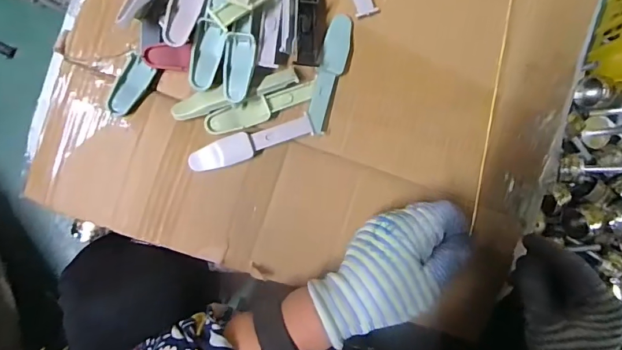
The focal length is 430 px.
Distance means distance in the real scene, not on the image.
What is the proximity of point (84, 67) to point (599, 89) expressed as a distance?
0.90 meters

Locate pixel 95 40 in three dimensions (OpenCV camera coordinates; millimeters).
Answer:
(-174, -109, 344)

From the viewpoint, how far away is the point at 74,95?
13.58 inches

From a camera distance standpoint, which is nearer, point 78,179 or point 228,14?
point 228,14

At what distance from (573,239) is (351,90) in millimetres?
684

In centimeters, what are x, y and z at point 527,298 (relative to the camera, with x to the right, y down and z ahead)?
(17.8, 10.2, 35.1)

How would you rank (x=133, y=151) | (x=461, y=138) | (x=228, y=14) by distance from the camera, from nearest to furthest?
1. (x=228, y=14)
2. (x=133, y=151)
3. (x=461, y=138)

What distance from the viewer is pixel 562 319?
33.4 centimetres

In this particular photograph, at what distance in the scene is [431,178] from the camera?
38.8cm

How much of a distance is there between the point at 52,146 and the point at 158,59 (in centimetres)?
11.5

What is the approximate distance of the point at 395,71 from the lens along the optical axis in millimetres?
387

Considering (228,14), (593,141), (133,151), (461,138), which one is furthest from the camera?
(593,141)

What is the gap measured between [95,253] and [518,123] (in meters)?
0.39

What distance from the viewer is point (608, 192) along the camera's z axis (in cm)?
82.8

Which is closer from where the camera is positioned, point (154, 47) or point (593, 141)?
point (154, 47)

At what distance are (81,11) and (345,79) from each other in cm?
22.3

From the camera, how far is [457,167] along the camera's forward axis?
1.289 feet

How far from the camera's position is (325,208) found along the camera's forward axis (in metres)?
0.38

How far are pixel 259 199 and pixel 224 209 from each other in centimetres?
3.1

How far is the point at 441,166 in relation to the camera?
15.42 inches

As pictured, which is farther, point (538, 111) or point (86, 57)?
point (538, 111)

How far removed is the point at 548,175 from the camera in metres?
0.41

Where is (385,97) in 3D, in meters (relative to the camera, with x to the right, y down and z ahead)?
(0.068, -0.070, 0.385)
